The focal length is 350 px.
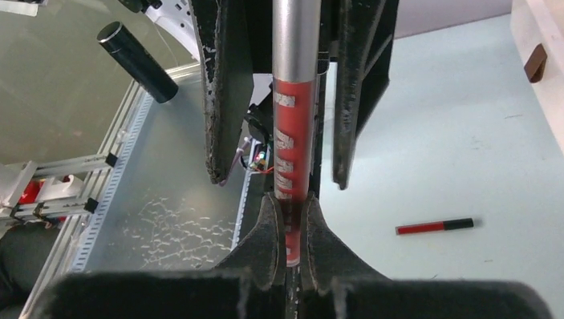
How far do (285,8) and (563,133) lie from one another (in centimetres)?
34.8

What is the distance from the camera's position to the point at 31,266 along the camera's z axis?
79.5cm

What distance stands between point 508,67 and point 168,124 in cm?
72.4

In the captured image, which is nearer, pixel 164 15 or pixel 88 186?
pixel 164 15

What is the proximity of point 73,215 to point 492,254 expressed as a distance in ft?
2.75

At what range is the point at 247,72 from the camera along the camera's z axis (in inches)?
5.53

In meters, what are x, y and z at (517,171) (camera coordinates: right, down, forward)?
(0.337, 0.018, 0.476)

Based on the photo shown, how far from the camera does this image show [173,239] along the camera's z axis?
652 mm

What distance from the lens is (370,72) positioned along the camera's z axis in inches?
6.23

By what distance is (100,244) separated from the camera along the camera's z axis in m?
0.72

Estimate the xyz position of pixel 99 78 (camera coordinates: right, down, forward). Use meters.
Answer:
(-0.567, -0.250, 1.097)

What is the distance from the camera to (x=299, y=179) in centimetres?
12.5

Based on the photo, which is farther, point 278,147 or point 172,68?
point 172,68

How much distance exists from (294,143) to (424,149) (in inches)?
19.43

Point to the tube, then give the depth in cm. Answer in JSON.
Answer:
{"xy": [294, 143], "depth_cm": 11.5}

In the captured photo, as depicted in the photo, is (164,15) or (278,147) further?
(164,15)

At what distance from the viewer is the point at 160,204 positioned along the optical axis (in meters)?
0.72

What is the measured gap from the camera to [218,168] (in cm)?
12.2
